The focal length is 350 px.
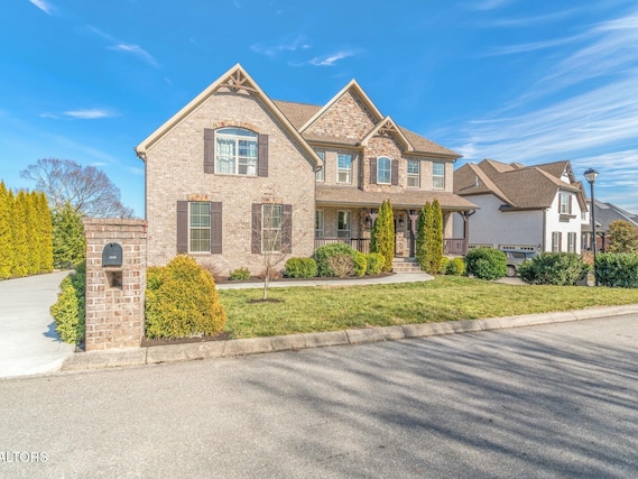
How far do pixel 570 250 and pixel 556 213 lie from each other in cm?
357

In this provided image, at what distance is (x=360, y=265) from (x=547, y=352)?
376 inches

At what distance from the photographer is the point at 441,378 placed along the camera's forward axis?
419 centimetres

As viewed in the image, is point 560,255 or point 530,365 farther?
point 560,255

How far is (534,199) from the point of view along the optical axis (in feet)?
83.3

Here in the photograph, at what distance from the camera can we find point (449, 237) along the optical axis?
2079cm

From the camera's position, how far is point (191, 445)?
8.79 ft

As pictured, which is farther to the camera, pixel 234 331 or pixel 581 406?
pixel 234 331

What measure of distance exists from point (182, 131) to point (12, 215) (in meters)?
8.93

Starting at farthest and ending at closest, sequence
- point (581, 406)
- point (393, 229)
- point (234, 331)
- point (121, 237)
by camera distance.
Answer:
point (393, 229)
point (234, 331)
point (121, 237)
point (581, 406)

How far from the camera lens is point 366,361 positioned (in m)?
4.70

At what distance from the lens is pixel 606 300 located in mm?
9111

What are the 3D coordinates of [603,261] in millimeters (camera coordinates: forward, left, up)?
(13572, -10795, -844)

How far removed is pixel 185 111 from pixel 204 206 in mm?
3791

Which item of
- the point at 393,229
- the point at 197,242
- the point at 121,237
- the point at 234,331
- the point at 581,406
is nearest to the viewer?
the point at 581,406

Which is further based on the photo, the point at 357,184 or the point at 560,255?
the point at 357,184

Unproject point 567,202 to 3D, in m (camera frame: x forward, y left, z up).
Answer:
(26.85, -18.74, 2.81)

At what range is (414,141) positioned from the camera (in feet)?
68.4

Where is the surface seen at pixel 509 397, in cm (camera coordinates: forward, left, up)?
(371, -200, -166)

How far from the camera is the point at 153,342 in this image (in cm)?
483

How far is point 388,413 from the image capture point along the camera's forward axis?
130 inches

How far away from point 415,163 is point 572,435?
18.7 meters

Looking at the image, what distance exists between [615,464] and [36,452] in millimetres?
4301
